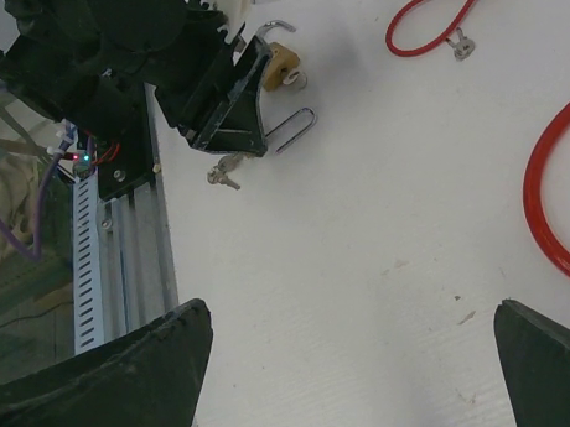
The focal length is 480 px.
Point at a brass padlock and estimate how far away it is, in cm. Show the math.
Pixel: (286, 61)
Edge pixels: (278, 87), (286, 48)
Apparent size = √((286 - 278)² + (87 - 48)²) = 40 px
True size ≈ 4.0 cm
Distance from the camera = focal length · true size / apparent size = 480 · 4.0 / 40 = 48.0 cm
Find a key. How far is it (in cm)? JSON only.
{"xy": [465, 46], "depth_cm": 42.5}
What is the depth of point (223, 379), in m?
0.394
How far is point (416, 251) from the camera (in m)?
0.373
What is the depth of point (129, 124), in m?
0.551
